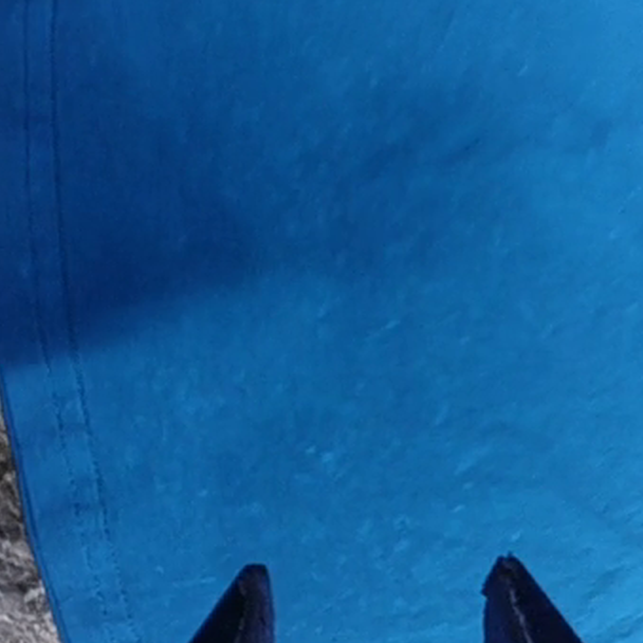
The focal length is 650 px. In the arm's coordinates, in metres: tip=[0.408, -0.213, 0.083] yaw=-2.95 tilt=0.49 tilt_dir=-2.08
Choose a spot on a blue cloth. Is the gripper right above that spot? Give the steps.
Blue cloth: at (478, 171)
Spot straight below the gripper: (295, 456)
Offset right in the image ≈ 0.048 m
Offset up in the image ≈ 0.068 m
Image right, in the arm's axes = (cos(yaw), sin(yaw)) = (cos(-2.95), sin(-2.95)) = (-0.982, -0.190)
Image up, in the arm's axes = (-sin(yaw), cos(yaw)) = (0.190, -0.982)
Move = offset right × image right + offset up × image up = 0.048 × (-0.982, -0.190) + 0.068 × (0.190, -0.982) = (-0.034, -0.076) m
New position = tip + move = (0.408, -0.213) + (-0.034, -0.076) = (0.374, -0.289) m
Length of the move = √((-0.034)² + (-0.076)²) = 0.083 m
Lined up (within 0.02 m)? 0.083 ≥ 0.02, so no
